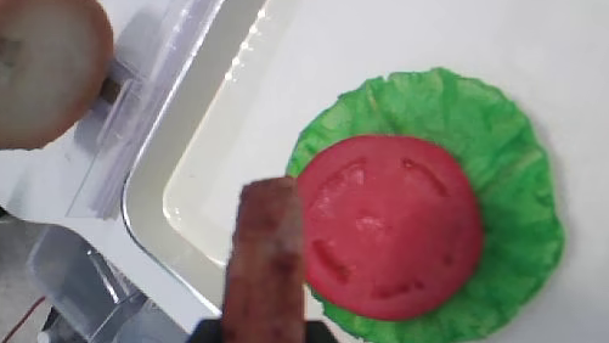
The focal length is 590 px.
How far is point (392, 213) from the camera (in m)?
0.251
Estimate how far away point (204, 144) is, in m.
0.326
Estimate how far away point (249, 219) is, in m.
0.117
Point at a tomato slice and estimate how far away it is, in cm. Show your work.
Position in the image: (393, 213)
Opposite edges: (383, 135), (400, 319)
Size in the image = sqrt((400 - 383)^2 + (319 - 135)^2) = 185 px
Real size: about 7.8 cm
Depth = focal length * real size / size in the image = 590 * 7.8 / 185 = 24.9 cm
